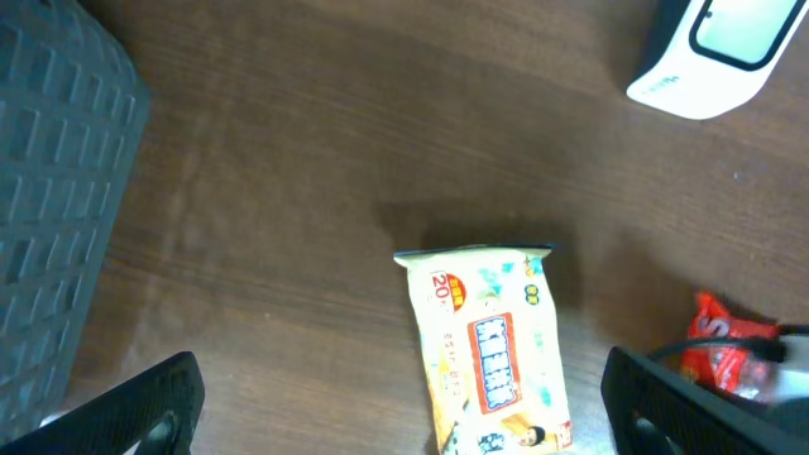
- A crop window is centered on the white scanner. To re-center it on the packet at pixel (482, 298), which way should it slide, left or right?
(1) right
(2) left
- (2) left
- In the camera view, does sliding the packet at pixel (482, 298) away from the white scanner mean moving it left or right?
(1) right
(2) left
- (2) left
- Which side of the frame, left or right, is free of the dark grid-walled bin at pixel (73, 94)?
(1) left
(2) right
- (2) right
- To slide the dark grid-walled bin at pixel (73, 94) to the horizontal centre of the photo, which way should it move, left or right?
(1) right
(2) left
- (1) right
